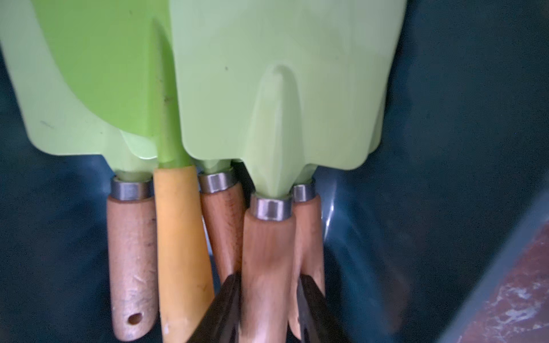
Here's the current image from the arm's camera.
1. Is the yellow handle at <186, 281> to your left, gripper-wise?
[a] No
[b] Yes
b
